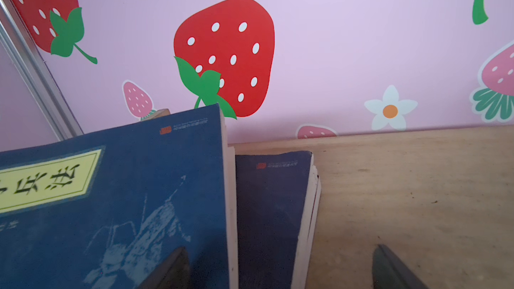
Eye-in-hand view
Direction to move the gripper sideways, away from the yellow label: right.
The correct sideways move for the gripper to avoid the navy book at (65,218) is to the right.
